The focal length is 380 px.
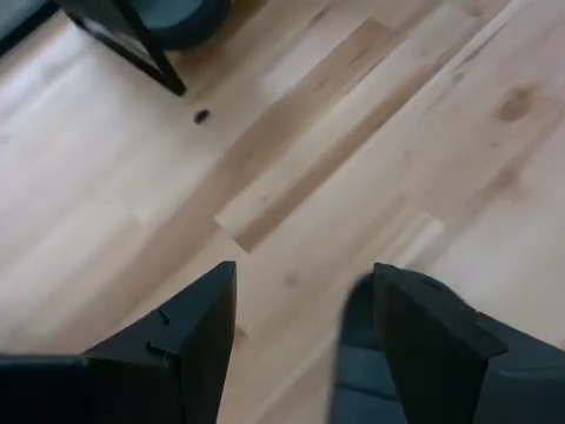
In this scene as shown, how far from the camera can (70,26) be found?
45.6cm

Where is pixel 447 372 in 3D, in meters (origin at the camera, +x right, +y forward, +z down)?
(0.029, 0.067, 0.028)

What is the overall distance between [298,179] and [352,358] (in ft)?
0.482

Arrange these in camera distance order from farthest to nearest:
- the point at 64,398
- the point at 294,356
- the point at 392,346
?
the point at 294,356 > the point at 392,346 > the point at 64,398

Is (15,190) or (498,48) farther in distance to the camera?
(15,190)

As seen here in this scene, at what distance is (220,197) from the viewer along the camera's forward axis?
0.332 metres

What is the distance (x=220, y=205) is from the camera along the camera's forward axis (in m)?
0.329

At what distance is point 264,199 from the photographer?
0.322 meters

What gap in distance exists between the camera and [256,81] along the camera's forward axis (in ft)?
1.203

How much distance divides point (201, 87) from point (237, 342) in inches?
9.64

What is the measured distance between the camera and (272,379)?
27.2 centimetres

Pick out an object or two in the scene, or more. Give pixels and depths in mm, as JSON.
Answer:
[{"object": "slide", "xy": [360, 360], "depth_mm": 243}]

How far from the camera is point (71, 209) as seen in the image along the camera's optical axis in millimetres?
362

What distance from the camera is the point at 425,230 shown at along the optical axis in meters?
0.284

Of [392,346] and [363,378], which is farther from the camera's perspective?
[363,378]

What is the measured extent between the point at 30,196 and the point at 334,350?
33.3 cm

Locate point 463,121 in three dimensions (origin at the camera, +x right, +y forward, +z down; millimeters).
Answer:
(144, 307, -72)

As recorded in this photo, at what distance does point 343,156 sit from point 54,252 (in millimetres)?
277
